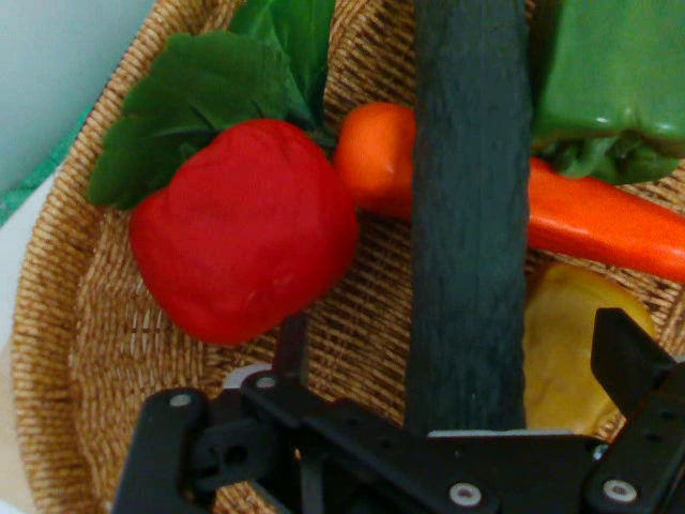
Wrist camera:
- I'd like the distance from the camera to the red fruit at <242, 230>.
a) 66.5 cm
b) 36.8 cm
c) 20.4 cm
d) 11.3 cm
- c)
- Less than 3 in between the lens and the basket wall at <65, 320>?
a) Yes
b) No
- b)
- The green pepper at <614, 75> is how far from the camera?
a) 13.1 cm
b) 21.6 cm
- b)
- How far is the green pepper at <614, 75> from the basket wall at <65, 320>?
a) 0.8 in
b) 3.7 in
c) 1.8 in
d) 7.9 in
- d)
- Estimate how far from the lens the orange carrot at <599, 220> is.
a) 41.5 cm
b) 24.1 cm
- b)
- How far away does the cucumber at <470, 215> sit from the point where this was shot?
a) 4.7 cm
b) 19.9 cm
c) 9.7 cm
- b)
